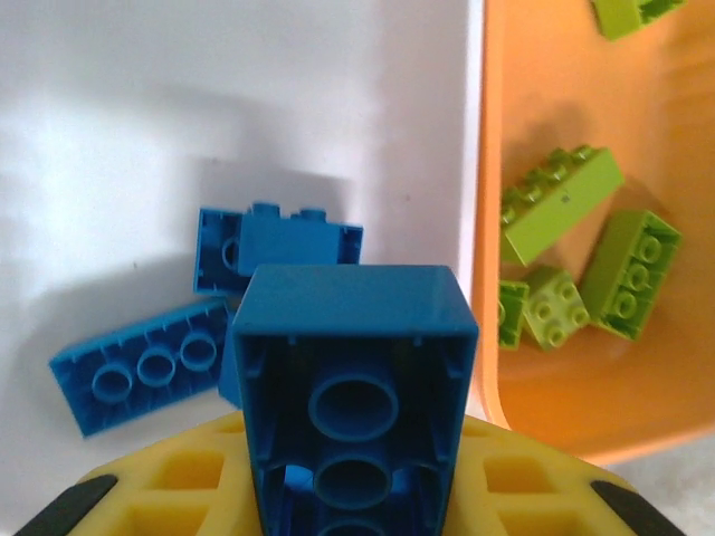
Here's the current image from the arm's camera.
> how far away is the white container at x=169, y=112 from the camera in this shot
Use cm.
Maybe 17.1 centimetres.
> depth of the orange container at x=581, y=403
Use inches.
Roughly 8.6 inches.
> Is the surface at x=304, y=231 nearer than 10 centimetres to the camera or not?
no
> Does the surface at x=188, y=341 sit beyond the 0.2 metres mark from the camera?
no
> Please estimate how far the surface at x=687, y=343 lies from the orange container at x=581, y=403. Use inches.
Best guess: 2.9 inches.
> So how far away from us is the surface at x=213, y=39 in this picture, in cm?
Roughly 17.2 centimetres.
